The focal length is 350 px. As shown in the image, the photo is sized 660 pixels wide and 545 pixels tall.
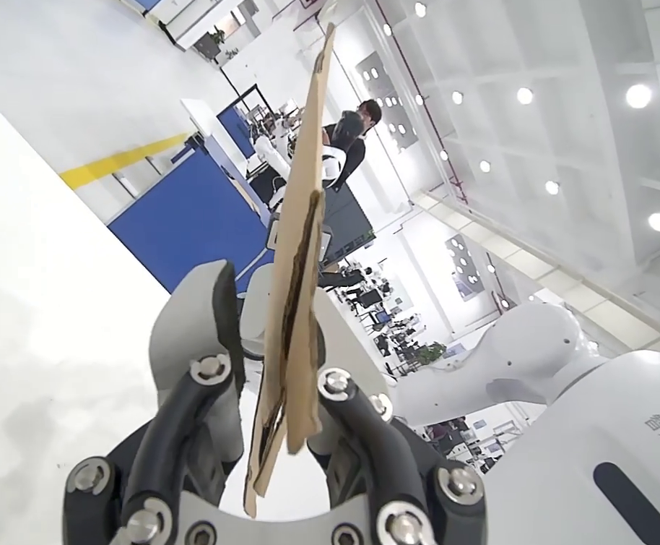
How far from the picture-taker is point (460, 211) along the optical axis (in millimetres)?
7741

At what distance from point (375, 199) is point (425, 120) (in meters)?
1.965

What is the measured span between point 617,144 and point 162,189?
5960 mm

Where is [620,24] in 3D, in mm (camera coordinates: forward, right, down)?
(4109, 3187, -2710)

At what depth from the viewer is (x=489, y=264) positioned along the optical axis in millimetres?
7547

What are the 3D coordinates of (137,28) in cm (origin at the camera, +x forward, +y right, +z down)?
(473.8, -276.3, -357.6)

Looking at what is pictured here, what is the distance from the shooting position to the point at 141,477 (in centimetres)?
5.9

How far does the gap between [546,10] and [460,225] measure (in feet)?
12.205

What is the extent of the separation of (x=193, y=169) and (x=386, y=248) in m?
6.512

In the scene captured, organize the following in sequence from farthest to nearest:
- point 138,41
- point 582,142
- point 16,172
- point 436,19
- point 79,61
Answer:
point 436,19, point 582,142, point 138,41, point 79,61, point 16,172

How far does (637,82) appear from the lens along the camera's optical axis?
4.340 metres

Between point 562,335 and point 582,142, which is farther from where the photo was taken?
point 582,142

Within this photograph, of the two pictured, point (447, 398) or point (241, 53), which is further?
point (241, 53)

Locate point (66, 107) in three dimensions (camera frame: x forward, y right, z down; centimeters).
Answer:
(201.1, -168.4, -108.6)

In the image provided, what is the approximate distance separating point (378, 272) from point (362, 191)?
1675 millimetres

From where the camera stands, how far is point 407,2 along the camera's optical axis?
6.546 m

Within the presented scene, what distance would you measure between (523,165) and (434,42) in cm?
266.9

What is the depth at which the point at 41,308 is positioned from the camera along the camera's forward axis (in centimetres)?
36.2

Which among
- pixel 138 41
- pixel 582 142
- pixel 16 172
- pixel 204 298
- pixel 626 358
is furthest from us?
pixel 582 142

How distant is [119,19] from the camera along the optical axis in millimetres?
4243

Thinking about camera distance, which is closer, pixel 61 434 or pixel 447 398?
pixel 61 434

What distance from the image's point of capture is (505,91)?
235.12 inches

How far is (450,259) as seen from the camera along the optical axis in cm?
753.6
